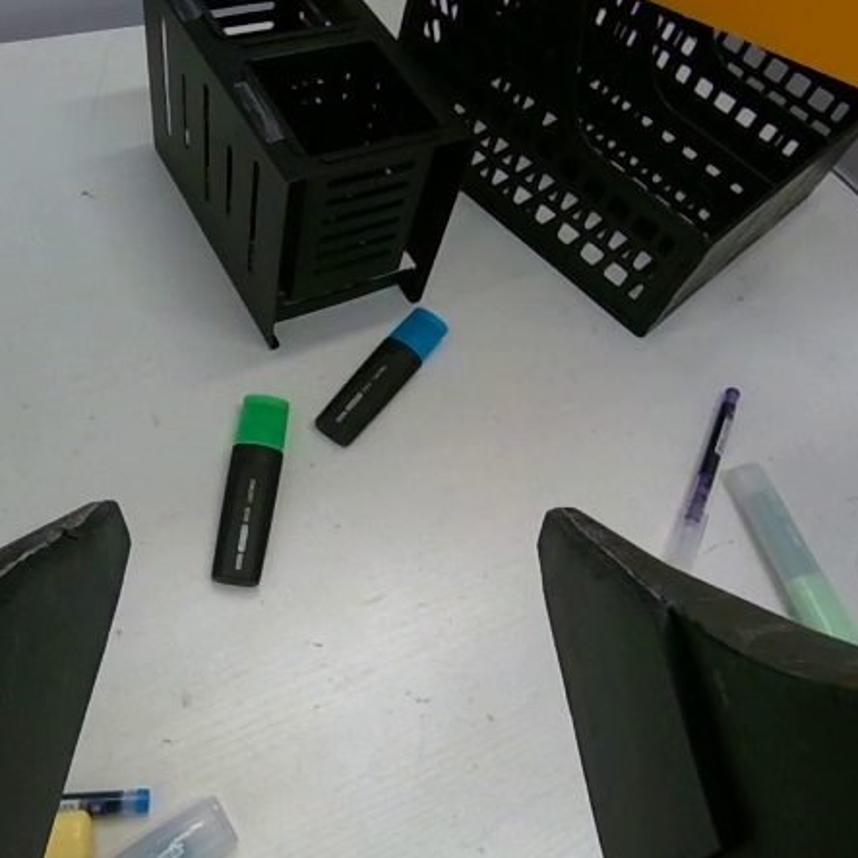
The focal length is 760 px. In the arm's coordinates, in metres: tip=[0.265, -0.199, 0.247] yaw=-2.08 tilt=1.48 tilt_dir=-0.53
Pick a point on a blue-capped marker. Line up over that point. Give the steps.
Blue-capped marker: at (399, 357)
Going straight down, the gripper lands at: (252, 758)
Error right in the picture ~ 0.067 m
Error up in the picture ~ 0.219 m
Picture right, in the arm's axes = (cos(yaw), sin(yaw)) = (cos(-2.08), sin(-2.08)) = (-0.487, -0.873)
Picture up, in the arm's axes = (-sin(yaw), cos(yaw)) = (0.873, -0.487)
Move = error right * picture right + error up * picture up = 0.067 * (-0.487, -0.873) + 0.219 * (0.873, -0.487) = (0.159, -0.165) m
Goal = tip + move = (0.265, -0.199) + (0.159, -0.165) = (0.424, -0.364) m
Length of the move = sqrt(0.159**2 + (-0.165)**2) = 0.229 m
Lined up already (within 0.02 m)? 0.229 >= 0.02, so no
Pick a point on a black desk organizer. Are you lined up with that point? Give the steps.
Black desk organizer: at (283, 128)
Going straight down, the gripper lands at: (252, 758)
Error right in the picture ~ -0.015 m (measured parallel to the ground, though from here the point appears right of the landing spot)
Error up in the picture ~ 0.255 m
Picture right, in the arm's axes = (cos(yaw), sin(yaw)) = (cos(-2.08), sin(-2.08)) = (-0.487, -0.873)
Picture up, in the arm's axes = (-sin(yaw), cos(yaw)) = (0.873, -0.487)
Move = error right * picture right + error up * picture up = -0.015 * (-0.487, -0.873) + 0.255 * (0.873, -0.487) = (0.230, -0.111) m
Goal = tip + move = (0.265, -0.199) + (0.230, -0.111) = (0.495, -0.310) m
Length of the move = sqrt(0.230**2 + (-0.111)**2) = 0.255 m
Lined up (within 0.02 m)? 0.255 >= 0.02, so no
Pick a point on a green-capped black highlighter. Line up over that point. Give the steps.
Green-capped black highlighter: at (258, 454)
Going straight down, the gripper lands at: (252, 758)
Error right in the picture ~ -0.010 m
Error up in the picture ~ 0.145 m
Picture right, in the arm's axes = (cos(yaw), sin(yaw)) = (cos(-2.08), sin(-2.08)) = (-0.487, -0.873)
Picture up, in the arm's axes = (-sin(yaw), cos(yaw)) = (0.873, -0.487)
Move = error right * picture right + error up * picture up = -0.010 * (-0.487, -0.873) + 0.145 * (0.873, -0.487) = (0.131, -0.062) m
Goal = tip + move = (0.265, -0.199) + (0.131, -0.062) = (0.396, -0.261) m
Length of the move = sqrt(0.131**2 + (-0.062)**2) = 0.145 m
Lined up already (within 0.02 m)? 0.145 >= 0.02, so no
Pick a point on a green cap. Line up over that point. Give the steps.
Green cap: at (266, 415)
Going straight down, the gripper lands at: (252, 758)
Error right in the picture ~ -0.008 m
Error up in the picture ~ 0.170 m
Picture right, in the arm's axes = (cos(yaw), sin(yaw)) = (cos(-2.08), sin(-2.08)) = (-0.487, -0.873)
Picture up, in the arm's axes = (-sin(yaw), cos(yaw)) = (0.873, -0.487)
Move = error right * picture right + error up * picture up = -0.008 * (-0.487, -0.873) + 0.170 * (0.873, -0.487) = (0.152, -0.076) m
Goal = tip + move = (0.265, -0.199) + (0.152, -0.076) = (0.417, -0.275) m
Length of the move = sqrt(0.152**2 + (-0.076)**2) = 0.170 m
Lined up already (within 0.02 m)? 0.170 >= 0.02, so no
